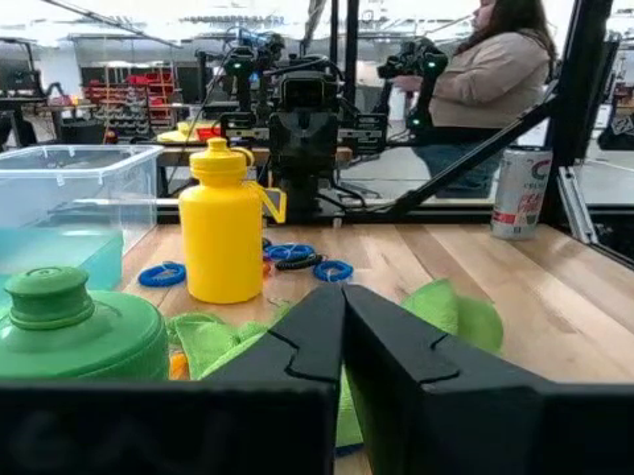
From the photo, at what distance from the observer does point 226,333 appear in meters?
0.381

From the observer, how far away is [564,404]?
0.042 meters

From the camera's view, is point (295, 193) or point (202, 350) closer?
point (202, 350)

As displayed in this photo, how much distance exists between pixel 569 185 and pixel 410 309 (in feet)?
1.587

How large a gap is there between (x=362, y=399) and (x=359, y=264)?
46.2 centimetres

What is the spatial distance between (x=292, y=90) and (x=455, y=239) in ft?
1.027

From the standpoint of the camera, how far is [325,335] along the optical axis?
0.260 feet

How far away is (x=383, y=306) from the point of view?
0.316 feet

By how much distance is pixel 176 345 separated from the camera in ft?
1.236

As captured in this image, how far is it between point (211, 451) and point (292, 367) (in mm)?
25

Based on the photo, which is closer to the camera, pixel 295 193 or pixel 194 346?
pixel 194 346

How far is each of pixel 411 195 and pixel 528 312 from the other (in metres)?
0.316

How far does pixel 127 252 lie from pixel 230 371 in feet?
1.834

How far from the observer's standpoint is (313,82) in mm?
543

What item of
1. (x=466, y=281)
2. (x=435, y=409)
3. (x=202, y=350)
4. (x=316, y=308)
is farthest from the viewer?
(x=466, y=281)

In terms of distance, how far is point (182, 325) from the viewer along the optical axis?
1.278ft

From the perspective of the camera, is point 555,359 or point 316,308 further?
point 555,359

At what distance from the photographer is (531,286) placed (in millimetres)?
502

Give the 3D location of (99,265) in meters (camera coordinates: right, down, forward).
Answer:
(-0.228, 0.030, 0.434)

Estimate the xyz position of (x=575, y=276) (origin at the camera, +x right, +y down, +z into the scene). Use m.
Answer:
(0.311, 0.047, 0.531)

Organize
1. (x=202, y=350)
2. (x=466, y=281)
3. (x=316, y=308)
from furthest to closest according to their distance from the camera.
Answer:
(x=466, y=281) > (x=202, y=350) > (x=316, y=308)

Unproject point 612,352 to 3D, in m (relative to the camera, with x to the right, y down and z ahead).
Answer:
(0.264, 0.104, 0.394)

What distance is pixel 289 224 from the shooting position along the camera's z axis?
682mm
